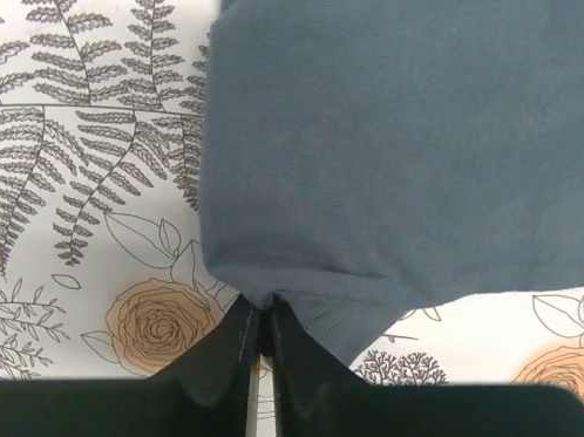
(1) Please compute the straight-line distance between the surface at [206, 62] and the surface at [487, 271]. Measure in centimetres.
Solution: Roughly 10.7 cm.
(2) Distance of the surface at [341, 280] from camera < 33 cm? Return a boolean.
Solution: true
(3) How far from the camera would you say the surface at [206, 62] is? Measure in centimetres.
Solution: The depth is 12.4 cm.
